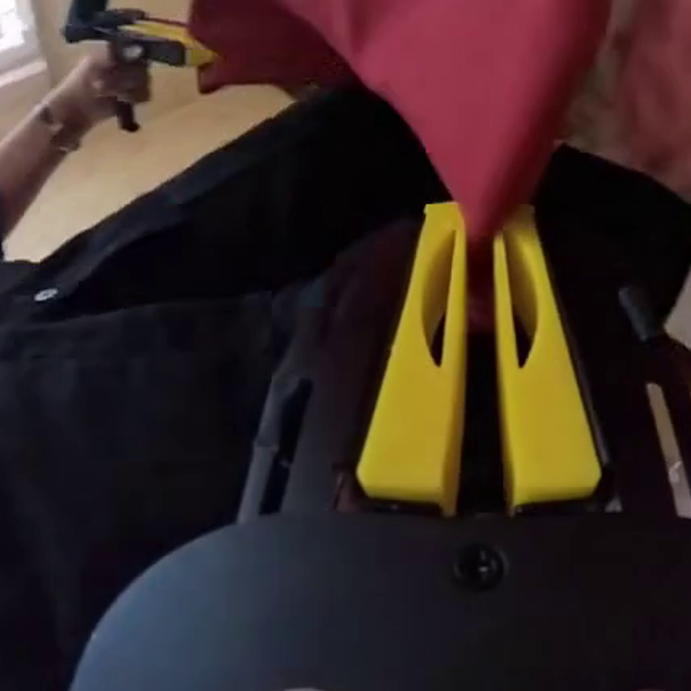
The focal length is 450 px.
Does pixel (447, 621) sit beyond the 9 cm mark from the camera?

no

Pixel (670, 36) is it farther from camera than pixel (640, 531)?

yes

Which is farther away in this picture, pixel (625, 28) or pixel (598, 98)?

Seen from the camera, of pixel (625, 28) and pixel (598, 98) the further one is pixel (598, 98).

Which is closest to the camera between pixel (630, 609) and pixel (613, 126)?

Between pixel (613, 126) and pixel (630, 609), the nearer to the camera turns out to be pixel (630, 609).

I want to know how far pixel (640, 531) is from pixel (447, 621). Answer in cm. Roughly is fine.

Going straight from pixel (640, 531) to pixel (447, 621) covers 3 cm.

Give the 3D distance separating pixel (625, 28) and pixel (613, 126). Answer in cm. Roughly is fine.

Straight-line distance, pixel (625, 28) to pixel (613, 126): 5 cm.

